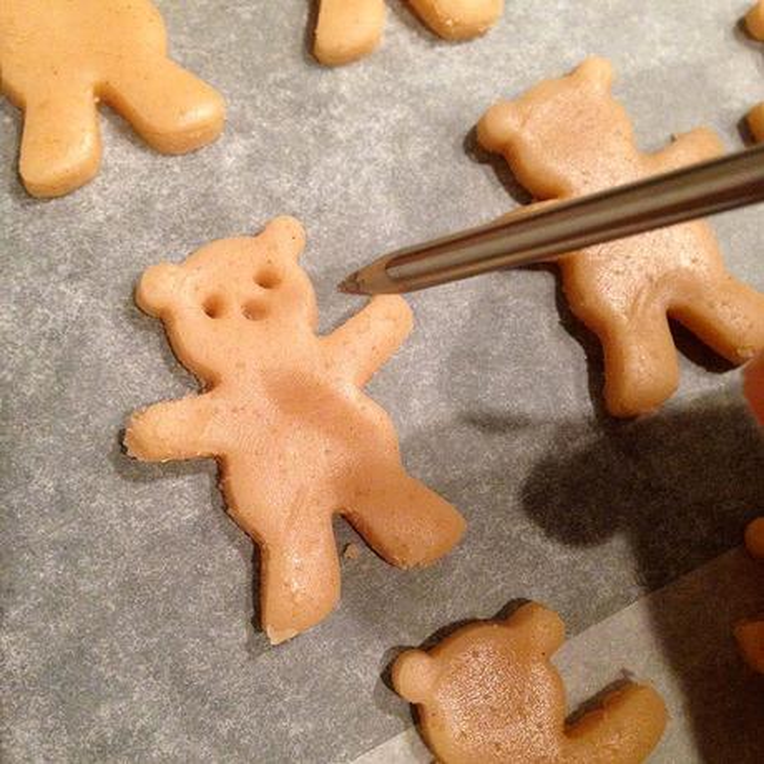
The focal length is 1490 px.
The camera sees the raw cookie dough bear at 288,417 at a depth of 264 mm.
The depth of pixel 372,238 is 285 mm.
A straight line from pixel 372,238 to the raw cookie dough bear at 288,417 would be 42 mm long.
